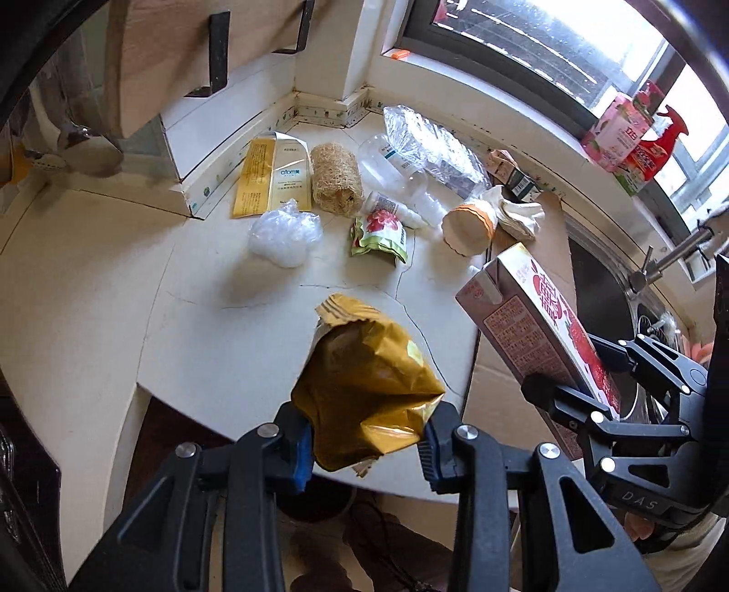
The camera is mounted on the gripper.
How far from the crumpled plastic bag near (x=284, y=234) is the white counter near (x=205, y=318)?
around 11 centimetres

Which is farther out, the crumpled plastic bag near (x=284, y=234) or the green-red pouch near (x=381, y=232)?
the green-red pouch

What's the depth of the white counter near (x=205, y=318) in this frame?
around 23 centimetres

I'd like the distance from the camera to the loofah near (x=336, y=177).
around 26 centimetres

The carton near (x=537, y=337) is how far from the camera?
around 12 centimetres

Tell me the distance from the camera to the spot at pixel (x=563, y=248).
around 36 centimetres

